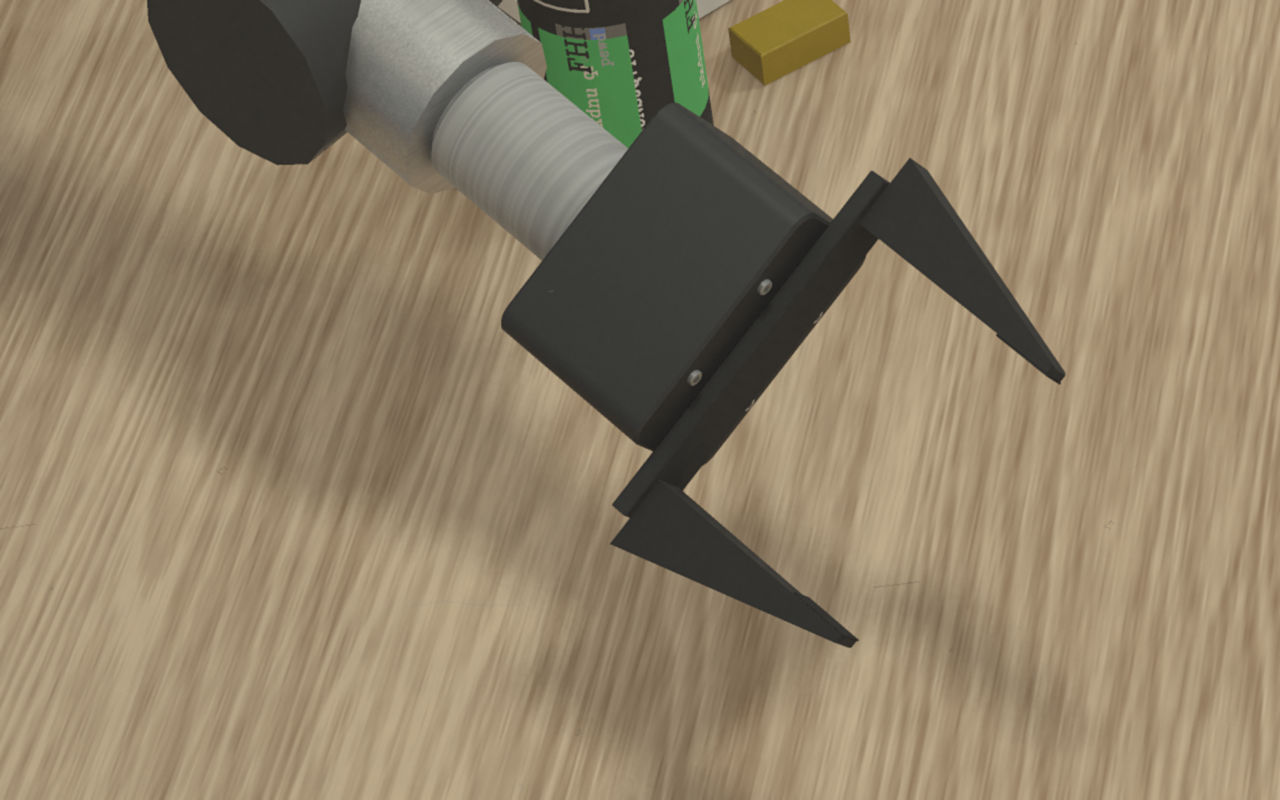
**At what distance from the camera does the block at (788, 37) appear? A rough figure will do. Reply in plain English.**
6 feet.

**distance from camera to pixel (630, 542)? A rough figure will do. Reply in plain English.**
Maybe 4 feet.

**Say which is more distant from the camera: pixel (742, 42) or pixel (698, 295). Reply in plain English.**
I'd go with pixel (742, 42).

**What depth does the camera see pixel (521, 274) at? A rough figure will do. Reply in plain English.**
It's about 5 feet away.

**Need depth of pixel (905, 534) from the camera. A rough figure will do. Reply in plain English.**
The camera is 5 feet from pixel (905, 534).

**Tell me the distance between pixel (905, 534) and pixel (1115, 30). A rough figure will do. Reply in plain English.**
~1 foot

